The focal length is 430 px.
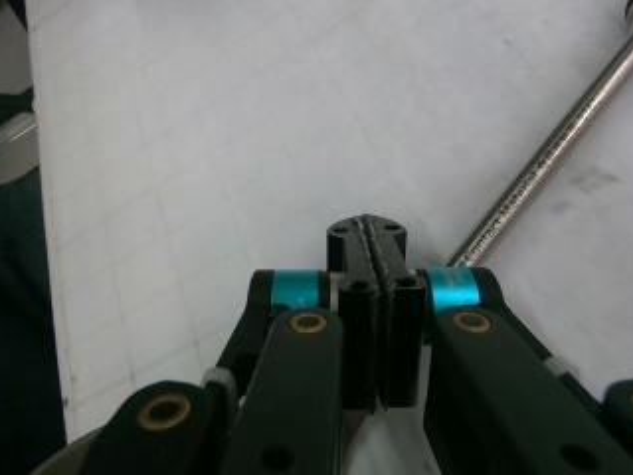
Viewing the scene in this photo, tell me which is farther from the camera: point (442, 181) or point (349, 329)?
point (442, 181)

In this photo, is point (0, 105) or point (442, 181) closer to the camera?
point (442, 181)

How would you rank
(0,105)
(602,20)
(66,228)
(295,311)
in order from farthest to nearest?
(0,105)
(66,228)
(602,20)
(295,311)

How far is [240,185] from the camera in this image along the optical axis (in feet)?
0.455

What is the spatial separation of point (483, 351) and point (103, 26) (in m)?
0.219

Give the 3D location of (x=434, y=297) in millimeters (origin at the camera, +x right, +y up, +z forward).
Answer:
(20, -10, 74)

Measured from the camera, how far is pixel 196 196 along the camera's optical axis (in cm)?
14.4

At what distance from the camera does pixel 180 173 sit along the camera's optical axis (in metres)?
0.150

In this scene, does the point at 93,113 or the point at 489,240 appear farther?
the point at 93,113

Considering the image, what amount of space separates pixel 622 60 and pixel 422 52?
0.052 metres

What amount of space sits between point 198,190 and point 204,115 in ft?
0.100

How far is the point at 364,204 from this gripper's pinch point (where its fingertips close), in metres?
0.018

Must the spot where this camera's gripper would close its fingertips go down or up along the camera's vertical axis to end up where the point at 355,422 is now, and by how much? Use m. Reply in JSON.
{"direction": "down", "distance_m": 0.033}

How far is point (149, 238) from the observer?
5.70 inches

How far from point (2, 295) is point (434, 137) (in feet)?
0.876

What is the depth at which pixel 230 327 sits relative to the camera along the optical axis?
4.82 inches

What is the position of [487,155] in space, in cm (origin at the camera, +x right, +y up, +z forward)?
(4.5, 2.1, 11.2)

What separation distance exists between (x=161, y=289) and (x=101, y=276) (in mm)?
27

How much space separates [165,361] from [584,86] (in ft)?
0.450

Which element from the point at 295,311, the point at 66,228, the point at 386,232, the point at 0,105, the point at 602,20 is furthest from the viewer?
the point at 0,105

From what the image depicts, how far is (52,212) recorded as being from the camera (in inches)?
6.62

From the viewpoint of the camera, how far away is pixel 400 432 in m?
0.092

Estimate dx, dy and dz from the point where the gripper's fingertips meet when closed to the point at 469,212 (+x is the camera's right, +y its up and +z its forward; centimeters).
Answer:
(2.9, 1.3, -0.4)

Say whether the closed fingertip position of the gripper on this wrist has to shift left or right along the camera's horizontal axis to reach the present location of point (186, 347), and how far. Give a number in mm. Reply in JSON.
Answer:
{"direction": "left", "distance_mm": 47}

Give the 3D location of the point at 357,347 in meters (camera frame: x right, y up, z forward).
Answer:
(0.007, -0.019, 0.076)

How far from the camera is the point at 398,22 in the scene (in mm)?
138

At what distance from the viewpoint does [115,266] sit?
147 millimetres
